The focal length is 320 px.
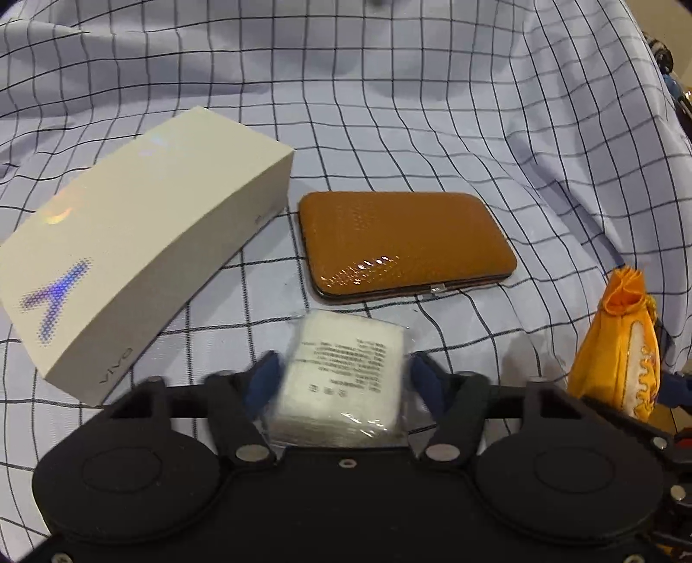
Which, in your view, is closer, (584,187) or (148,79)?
(148,79)

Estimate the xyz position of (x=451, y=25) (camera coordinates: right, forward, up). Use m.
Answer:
(0.117, 0.272, 0.298)

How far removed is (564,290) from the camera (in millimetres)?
235

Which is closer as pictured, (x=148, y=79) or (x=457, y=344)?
(x=457, y=344)

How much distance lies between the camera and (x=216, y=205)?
14.1 centimetres

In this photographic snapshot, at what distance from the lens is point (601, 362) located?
9.9cm

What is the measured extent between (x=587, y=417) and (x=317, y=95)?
1.199ft

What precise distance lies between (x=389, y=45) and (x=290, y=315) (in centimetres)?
32.2

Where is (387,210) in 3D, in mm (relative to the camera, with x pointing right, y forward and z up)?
(25, 213, 49)

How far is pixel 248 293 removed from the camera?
17.9 cm

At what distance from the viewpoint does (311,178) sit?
0.24 m

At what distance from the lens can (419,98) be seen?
33.8cm

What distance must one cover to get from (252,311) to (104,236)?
90 mm

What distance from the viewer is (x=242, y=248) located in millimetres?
195

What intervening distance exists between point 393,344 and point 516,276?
145 millimetres

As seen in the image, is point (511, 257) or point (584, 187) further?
point (584, 187)

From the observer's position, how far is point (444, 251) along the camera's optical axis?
204mm

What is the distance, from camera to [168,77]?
24.0 cm

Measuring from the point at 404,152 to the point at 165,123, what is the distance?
0.22 m

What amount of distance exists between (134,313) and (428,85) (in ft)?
1.23

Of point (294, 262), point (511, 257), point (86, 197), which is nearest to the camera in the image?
point (86, 197)

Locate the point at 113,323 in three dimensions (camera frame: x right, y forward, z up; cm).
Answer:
(-10.1, 11.0, -1.7)

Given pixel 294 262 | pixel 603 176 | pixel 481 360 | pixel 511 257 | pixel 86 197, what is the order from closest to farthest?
pixel 86 197
pixel 481 360
pixel 294 262
pixel 511 257
pixel 603 176
